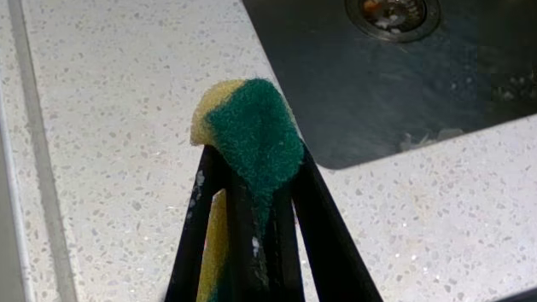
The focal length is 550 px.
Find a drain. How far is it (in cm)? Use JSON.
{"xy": [392, 5], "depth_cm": 71.0}
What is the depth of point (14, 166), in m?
0.303
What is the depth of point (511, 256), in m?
0.321
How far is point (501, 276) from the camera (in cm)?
31.6
